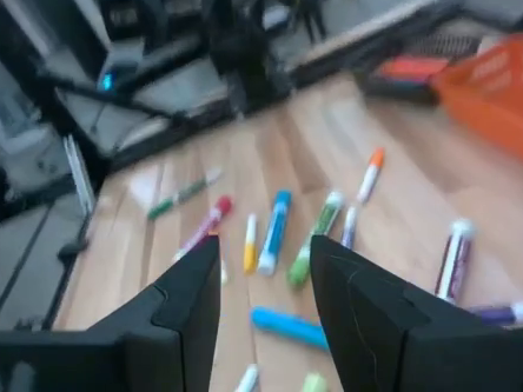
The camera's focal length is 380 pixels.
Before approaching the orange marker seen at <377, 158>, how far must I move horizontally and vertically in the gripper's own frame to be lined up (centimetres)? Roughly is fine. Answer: right 17, down 8
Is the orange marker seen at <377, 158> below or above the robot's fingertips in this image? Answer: above
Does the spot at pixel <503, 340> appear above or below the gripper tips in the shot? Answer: below
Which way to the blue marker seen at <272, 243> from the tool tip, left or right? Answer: right
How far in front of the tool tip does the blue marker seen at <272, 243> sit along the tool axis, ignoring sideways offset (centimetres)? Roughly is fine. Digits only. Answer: 27
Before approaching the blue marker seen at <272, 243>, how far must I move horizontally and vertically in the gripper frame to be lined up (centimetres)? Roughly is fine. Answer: right 4, down 15
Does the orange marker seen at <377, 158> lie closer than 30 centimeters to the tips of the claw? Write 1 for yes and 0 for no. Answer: 0
